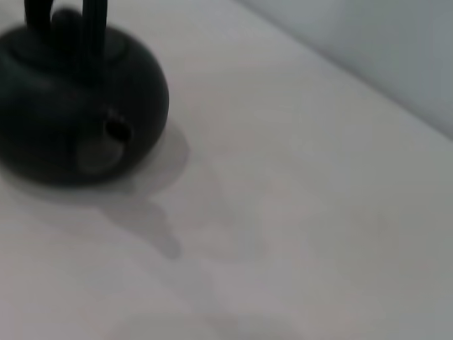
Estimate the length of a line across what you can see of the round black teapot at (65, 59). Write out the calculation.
True size ≈ 10.8 cm
Endpoints: (11, 30), (166, 114)
Apparent size = √((166 − 11)² + (114 − 30)²) = 176 px
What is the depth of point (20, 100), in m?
0.285
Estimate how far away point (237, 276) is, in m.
0.286
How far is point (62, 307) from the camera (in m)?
0.260
